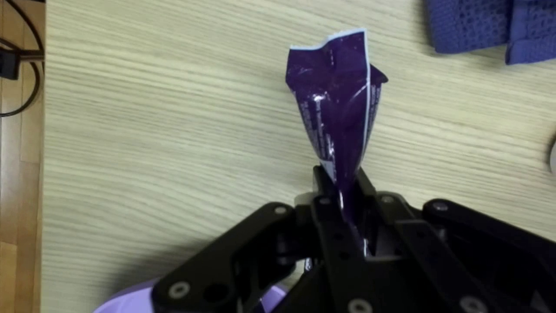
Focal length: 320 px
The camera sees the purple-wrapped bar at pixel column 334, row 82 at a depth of 13.5 centimetres.
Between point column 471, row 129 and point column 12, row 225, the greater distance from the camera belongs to point column 12, row 225.
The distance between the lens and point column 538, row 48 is 18.9 centimetres.
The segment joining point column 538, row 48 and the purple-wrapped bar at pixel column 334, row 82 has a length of 14.6 centimetres.
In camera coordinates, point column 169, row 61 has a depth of 21.6 centimetres.
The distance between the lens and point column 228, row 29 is 21.0 centimetres.
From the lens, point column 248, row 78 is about 21.9 centimetres away.
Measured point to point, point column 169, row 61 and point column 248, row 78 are 5.4 centimetres apart.
